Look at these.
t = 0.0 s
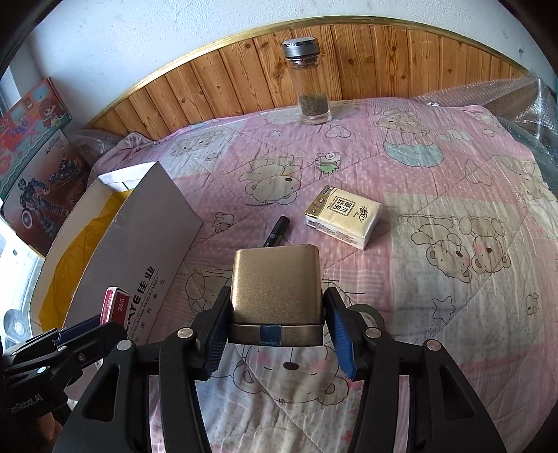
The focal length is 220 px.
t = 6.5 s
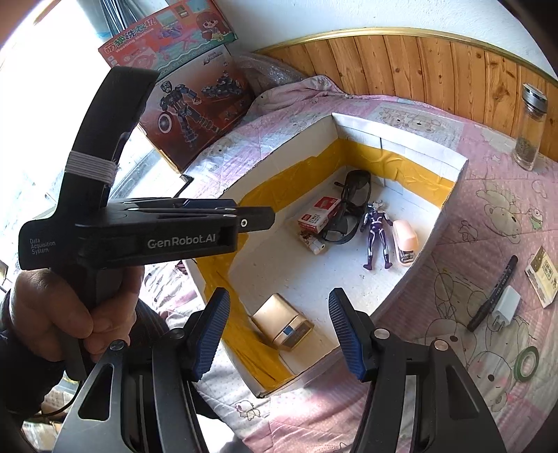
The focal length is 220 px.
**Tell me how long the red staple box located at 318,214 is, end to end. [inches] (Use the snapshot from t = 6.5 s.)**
3 inches

